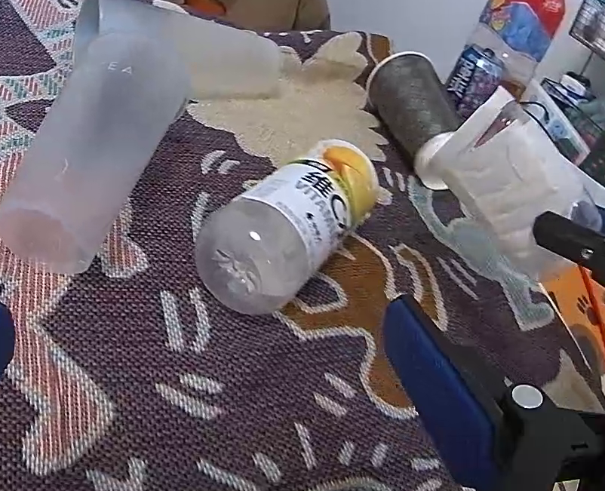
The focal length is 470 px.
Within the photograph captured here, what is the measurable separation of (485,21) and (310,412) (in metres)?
0.592

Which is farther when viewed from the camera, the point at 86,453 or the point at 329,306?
the point at 329,306

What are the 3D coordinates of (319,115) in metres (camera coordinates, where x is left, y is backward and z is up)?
(-0.020, -0.465, 0.132)

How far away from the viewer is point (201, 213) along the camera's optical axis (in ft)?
0.990

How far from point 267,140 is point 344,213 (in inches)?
5.88

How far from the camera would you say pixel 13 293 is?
20.6cm

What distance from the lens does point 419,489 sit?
0.232 meters

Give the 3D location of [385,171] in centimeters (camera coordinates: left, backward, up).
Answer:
(-8.1, -43.9, 6.8)

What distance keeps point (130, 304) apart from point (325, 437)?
0.419ft

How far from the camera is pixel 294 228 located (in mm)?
238

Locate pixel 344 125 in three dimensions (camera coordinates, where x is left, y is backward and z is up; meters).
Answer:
(-0.046, -0.471, 0.122)

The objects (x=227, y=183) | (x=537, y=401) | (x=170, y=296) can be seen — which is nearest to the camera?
(x=537, y=401)

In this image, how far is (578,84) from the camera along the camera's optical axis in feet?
2.399

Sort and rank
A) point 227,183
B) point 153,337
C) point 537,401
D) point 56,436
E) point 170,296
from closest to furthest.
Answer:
point 537,401 → point 56,436 → point 153,337 → point 170,296 → point 227,183

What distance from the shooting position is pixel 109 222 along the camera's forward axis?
0.231m

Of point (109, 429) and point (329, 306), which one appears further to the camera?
point (329, 306)

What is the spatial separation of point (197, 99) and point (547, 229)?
0.310m

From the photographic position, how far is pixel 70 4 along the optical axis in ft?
1.169

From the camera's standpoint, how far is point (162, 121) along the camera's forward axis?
28.4 cm

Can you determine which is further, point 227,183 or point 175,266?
point 227,183

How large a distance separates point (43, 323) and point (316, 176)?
17.3cm

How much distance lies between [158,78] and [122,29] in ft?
0.206

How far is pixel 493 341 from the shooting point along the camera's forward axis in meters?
0.336
